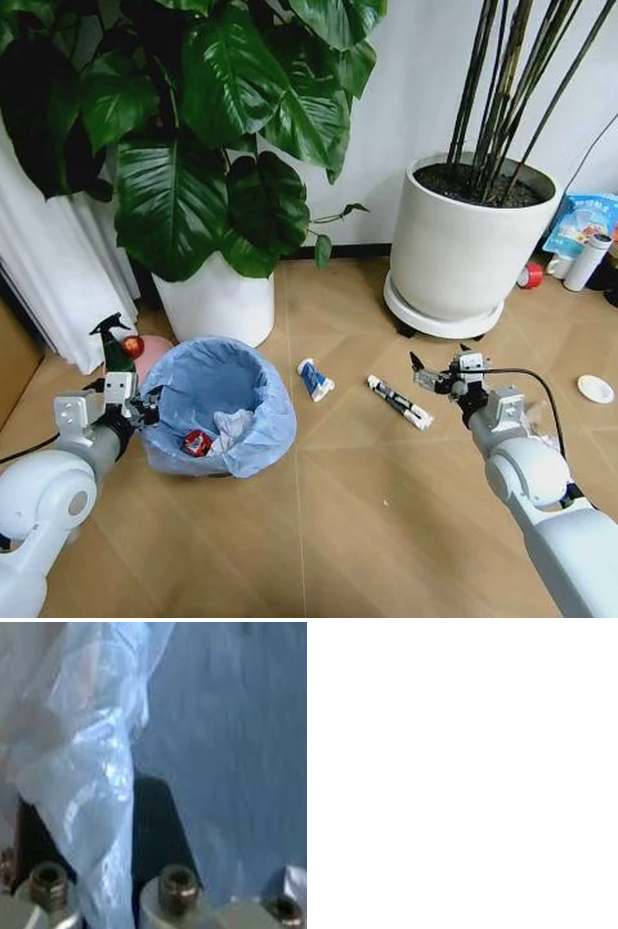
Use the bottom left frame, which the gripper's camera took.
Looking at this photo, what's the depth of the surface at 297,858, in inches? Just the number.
10.5
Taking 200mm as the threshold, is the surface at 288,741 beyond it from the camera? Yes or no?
Yes.
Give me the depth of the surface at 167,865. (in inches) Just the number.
4.1
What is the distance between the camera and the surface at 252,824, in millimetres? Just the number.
262
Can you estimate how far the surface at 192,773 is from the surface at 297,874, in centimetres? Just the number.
7.2
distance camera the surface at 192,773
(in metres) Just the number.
0.244
